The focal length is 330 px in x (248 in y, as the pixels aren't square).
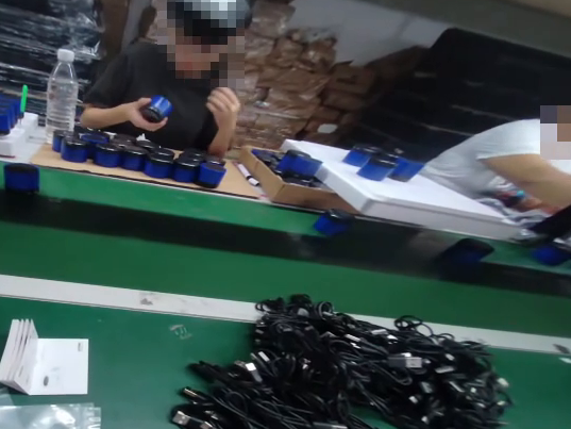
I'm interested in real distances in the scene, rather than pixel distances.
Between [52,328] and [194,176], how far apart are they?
1.876 feet

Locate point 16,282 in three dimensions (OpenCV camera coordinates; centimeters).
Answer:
(-28.9, 9.1, 29.4)

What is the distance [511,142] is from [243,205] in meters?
1.037

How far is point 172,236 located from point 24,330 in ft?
1.497

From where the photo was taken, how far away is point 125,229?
0.601m

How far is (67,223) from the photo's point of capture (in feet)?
1.777

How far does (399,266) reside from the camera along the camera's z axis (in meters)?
1.032

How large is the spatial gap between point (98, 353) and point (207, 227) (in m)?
0.457

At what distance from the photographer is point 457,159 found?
1.697 metres

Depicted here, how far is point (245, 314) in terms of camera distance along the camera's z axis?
17.01 inches

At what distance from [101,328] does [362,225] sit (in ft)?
2.526

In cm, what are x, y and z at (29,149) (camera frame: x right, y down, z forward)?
(-54.3, -22.0, 65.8)

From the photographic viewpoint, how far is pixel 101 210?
1.891 ft

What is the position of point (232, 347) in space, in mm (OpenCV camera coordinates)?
(-46, 196, 365)

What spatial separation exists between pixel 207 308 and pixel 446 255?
0.804 m

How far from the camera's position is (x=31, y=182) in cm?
49.8

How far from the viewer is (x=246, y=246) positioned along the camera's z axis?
79.5 centimetres

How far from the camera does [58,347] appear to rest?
0.248 meters
